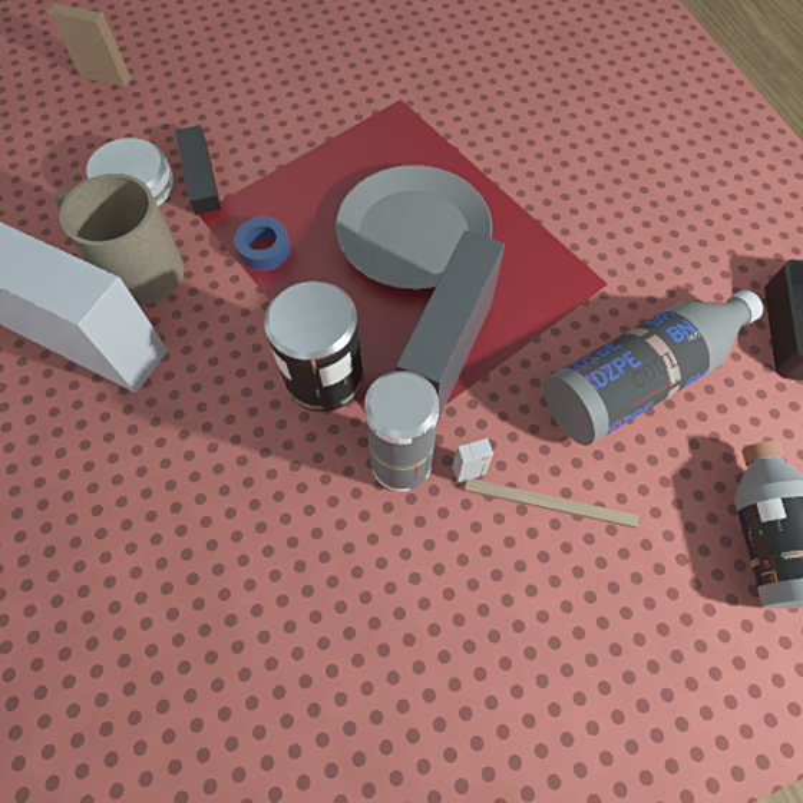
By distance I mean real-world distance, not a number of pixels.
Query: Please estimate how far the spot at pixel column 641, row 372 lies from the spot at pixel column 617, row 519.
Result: roughly 0.13m
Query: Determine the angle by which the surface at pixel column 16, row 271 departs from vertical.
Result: roughly 90°
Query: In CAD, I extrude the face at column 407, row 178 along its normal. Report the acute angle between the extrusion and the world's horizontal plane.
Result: roughly 59°
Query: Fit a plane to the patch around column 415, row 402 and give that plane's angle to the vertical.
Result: roughly 90°
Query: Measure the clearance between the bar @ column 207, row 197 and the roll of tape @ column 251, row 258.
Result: roughly 0.05m
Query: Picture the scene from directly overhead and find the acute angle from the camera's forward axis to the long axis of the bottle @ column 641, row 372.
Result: roughly 59°
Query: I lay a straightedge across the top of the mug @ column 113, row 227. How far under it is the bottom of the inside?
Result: roughly 0.09m
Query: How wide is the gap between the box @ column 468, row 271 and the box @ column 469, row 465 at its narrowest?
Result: roughly 0.04m
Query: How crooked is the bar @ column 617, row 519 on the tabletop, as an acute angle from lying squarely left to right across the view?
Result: roughly 13°
